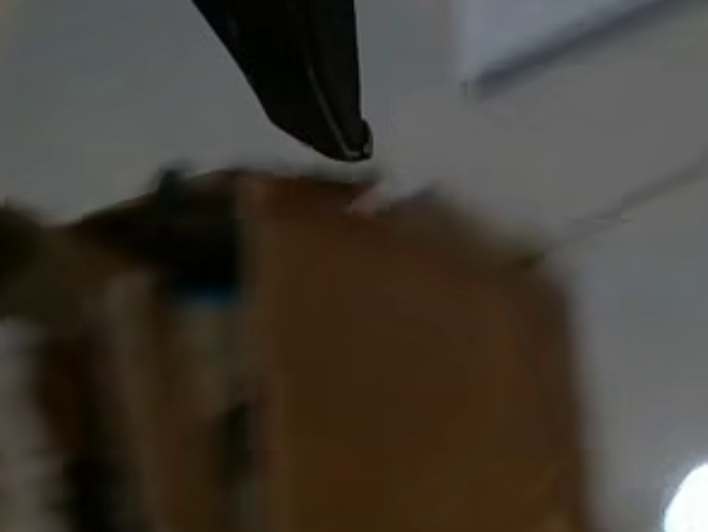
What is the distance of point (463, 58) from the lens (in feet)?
2.18

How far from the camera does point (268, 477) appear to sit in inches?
13.19

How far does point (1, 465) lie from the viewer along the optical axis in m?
0.35

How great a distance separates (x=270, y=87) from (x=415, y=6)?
62.8cm

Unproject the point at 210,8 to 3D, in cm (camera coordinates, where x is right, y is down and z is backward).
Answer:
(-1.2, -2.1, -8.0)

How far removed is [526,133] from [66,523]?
406 mm

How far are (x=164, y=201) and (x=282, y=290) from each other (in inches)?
2.45

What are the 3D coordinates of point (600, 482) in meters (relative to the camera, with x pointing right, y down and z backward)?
(0.158, 0.139, -0.598)

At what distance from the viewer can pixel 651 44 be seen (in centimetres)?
61.1

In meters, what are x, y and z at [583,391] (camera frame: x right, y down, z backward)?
(0.150, 0.082, -0.611)

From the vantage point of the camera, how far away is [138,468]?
1.134ft

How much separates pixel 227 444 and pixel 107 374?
0.05m

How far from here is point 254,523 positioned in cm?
37.1

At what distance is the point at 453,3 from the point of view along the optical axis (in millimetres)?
671

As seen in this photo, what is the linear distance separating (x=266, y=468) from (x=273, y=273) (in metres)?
0.07

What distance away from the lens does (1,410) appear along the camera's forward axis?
36.3cm

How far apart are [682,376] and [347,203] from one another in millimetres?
288

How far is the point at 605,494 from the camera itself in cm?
59.6
